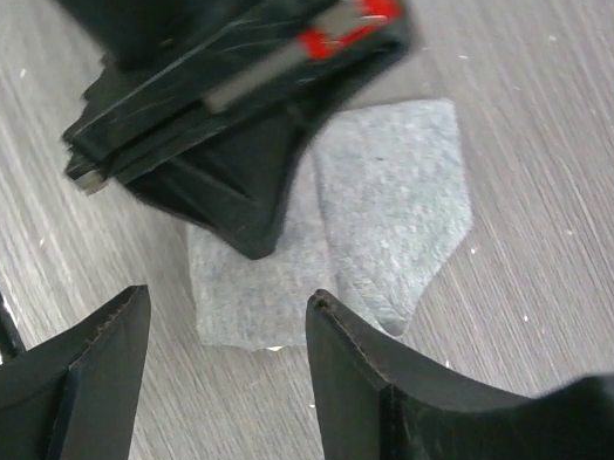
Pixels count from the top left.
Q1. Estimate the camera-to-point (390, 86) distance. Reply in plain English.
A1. Estimated at 0.260 meters.

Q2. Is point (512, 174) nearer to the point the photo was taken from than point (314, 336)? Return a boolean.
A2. False

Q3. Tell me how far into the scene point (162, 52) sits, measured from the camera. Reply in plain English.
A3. Around 0.122 meters.

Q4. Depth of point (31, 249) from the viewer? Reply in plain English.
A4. Approximately 0.209 meters.

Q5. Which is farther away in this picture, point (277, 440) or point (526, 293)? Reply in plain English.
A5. Probably point (526, 293).

